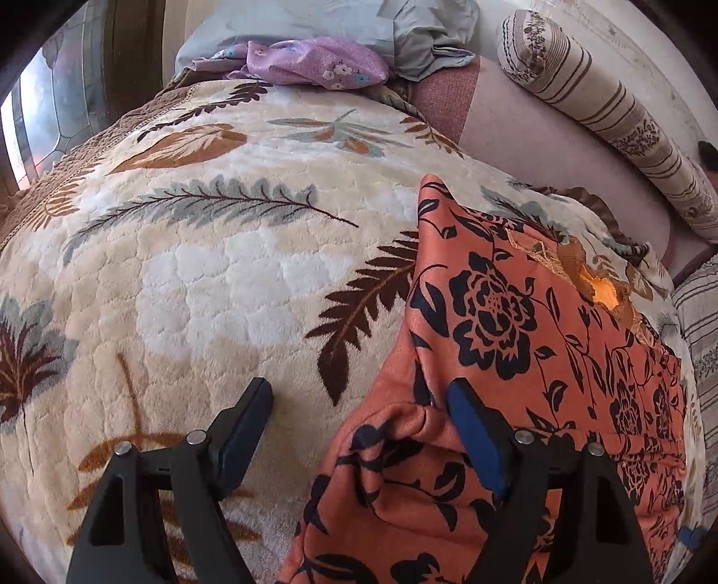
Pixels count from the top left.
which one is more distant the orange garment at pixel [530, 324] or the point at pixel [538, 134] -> The point at pixel [538, 134]
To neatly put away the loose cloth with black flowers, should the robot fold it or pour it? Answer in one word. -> Fold
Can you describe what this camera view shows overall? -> A cream quilted cover with brown and grey leaf designs is spread out, with an orange-red floral cloth lying on its right side. Other fabrics and a striped bolster are at the back, and two dark gripper jaws reach in from the bottom.
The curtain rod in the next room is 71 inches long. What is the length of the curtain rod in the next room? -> The curtain rod in the next room is 71 inches long.
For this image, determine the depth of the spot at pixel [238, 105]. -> 29.7 cm
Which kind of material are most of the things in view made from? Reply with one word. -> Fabric
